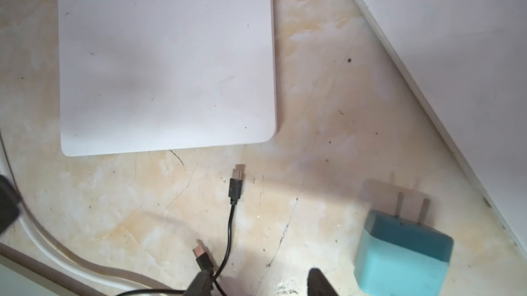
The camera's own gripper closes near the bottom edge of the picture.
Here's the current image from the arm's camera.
the white laptop located at [166, 40] approach depth from the fingertips (mm) = 143
end effector centering move for the white laptop located at [166, 40] (mm; use signs: + is right and up) = (-77, 93)
